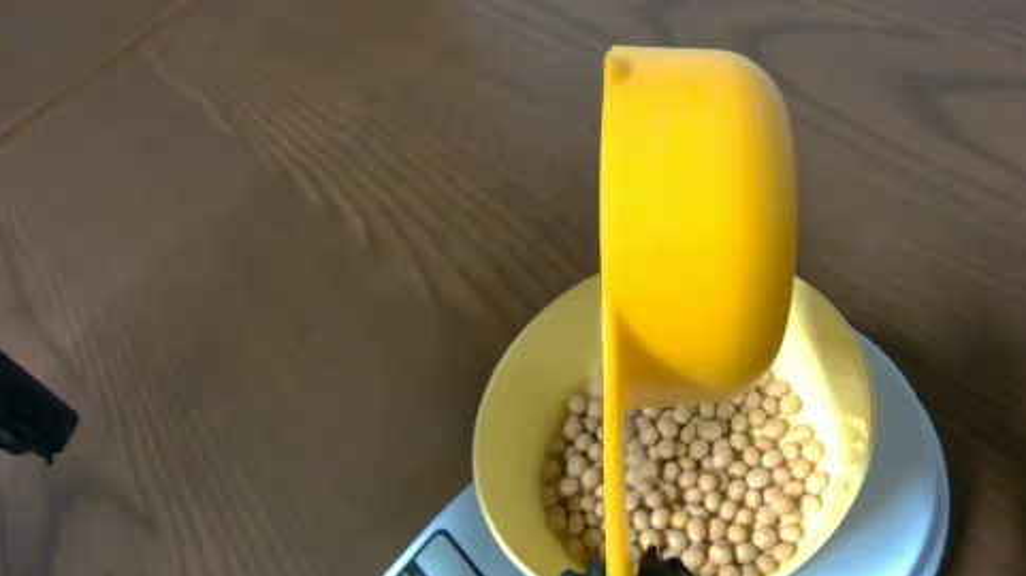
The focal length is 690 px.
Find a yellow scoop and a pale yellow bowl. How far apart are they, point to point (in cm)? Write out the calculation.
Yellow scoop: pixel (700, 163), depth ≈ 10.1 cm
Pale yellow bowl: pixel (549, 361), depth ≈ 24.0 cm
Difference across the image ≈ 4.2 cm
Depth difference = 24.0 - 10.1 = 13.9 cm
Distance = √(difference across the image² + depth difference²) = √(4.2² + 13.9²) = 14.5 cm
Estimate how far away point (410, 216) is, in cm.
41.9
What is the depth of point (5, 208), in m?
0.588
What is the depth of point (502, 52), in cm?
48.7
